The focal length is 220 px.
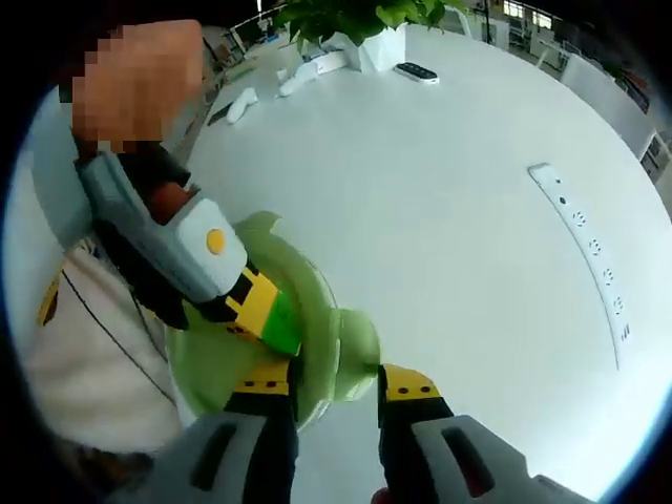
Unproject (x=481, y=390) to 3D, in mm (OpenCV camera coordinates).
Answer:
(114, 110, 139)

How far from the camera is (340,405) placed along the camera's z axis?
0.17 meters

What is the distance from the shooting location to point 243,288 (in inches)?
3.12

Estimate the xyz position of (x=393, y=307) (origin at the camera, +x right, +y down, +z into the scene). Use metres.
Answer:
(0.041, 0.041, 0.188)

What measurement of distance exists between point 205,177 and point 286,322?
0.42 meters

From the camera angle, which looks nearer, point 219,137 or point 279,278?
point 279,278

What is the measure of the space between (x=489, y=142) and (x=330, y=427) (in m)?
0.39

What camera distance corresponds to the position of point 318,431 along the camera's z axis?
0.16m

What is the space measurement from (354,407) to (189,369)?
14.4 centimetres

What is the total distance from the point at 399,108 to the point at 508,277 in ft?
0.99

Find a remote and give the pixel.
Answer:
(418, 71)

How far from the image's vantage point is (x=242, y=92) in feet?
1.40

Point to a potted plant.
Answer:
(351,21)

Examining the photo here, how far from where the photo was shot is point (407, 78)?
1.129 feet

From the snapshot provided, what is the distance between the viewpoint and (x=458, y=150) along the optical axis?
0.776 ft

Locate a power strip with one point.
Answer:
(588, 252)

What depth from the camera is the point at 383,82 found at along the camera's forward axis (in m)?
0.35

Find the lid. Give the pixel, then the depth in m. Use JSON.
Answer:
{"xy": [210, 361], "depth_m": 0.133}

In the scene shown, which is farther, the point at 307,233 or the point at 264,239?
the point at 307,233

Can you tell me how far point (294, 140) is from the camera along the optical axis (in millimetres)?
323

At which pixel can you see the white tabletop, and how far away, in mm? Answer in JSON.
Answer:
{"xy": [450, 210], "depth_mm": 208}

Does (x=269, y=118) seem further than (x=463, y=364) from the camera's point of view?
Yes
